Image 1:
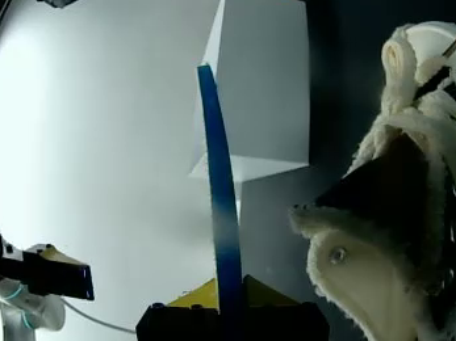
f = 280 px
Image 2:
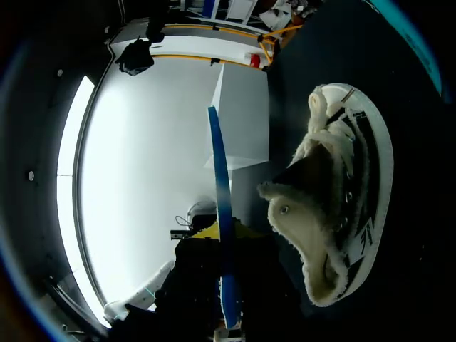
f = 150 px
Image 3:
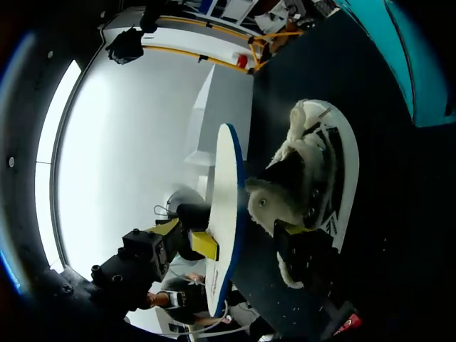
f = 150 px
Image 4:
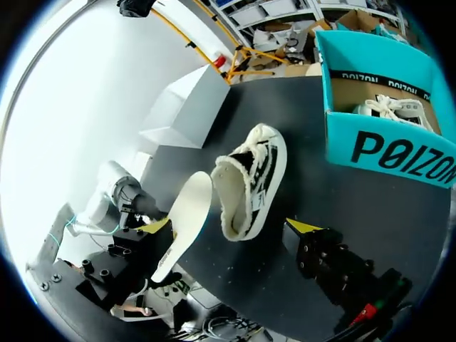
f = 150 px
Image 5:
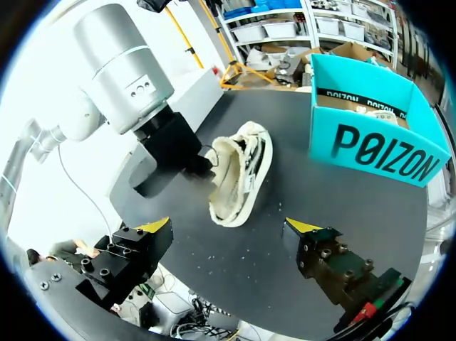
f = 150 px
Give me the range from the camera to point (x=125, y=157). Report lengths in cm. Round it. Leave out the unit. 104
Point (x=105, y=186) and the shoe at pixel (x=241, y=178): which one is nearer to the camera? shoe at pixel (x=241, y=178)
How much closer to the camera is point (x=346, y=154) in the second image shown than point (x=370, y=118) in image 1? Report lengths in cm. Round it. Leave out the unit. 16
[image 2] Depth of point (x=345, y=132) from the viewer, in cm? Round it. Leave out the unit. 9
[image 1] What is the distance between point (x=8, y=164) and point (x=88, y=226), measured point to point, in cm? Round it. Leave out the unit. 68
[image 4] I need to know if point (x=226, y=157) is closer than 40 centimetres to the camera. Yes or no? Yes.
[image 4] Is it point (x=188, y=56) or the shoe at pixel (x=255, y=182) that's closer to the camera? shoe at pixel (x=255, y=182)
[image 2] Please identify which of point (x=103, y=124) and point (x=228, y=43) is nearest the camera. point (x=103, y=124)
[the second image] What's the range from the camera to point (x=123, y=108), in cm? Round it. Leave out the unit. 136
